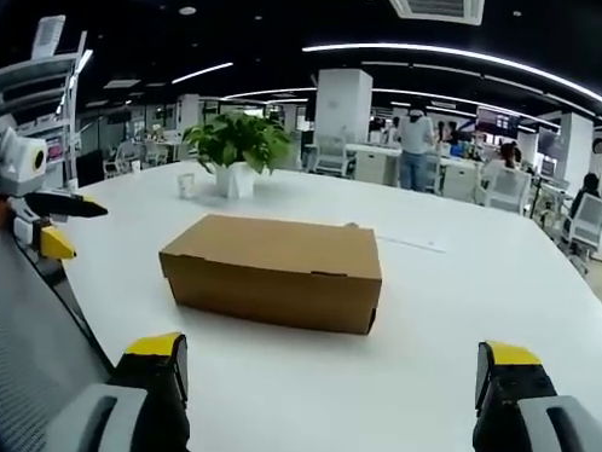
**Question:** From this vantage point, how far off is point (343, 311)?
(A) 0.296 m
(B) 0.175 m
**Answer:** A

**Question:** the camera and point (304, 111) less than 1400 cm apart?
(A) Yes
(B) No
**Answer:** A

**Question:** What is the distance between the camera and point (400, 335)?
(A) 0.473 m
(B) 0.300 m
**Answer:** B

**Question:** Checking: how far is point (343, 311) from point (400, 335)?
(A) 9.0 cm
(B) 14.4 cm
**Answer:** A

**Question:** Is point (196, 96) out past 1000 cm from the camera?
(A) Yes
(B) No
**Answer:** B

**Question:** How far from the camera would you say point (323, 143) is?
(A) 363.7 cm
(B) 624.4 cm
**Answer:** A

